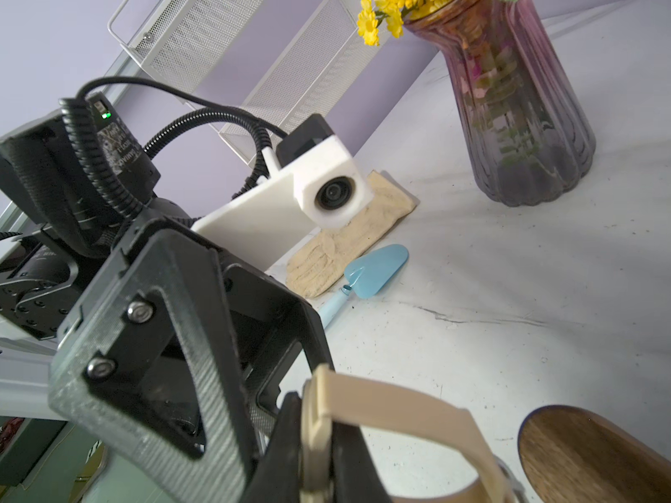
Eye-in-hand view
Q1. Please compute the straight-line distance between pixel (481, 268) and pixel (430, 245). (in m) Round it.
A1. They're about 0.07m apart.

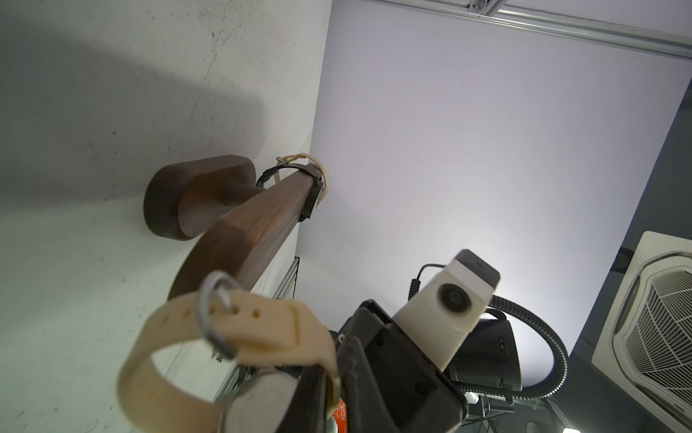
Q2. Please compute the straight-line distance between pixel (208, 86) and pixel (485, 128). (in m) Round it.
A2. They're about 0.73m apart.

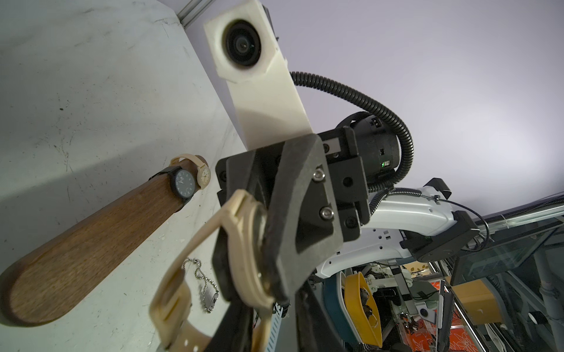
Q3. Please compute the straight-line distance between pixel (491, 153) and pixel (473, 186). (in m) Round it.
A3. They're about 0.10m apart.

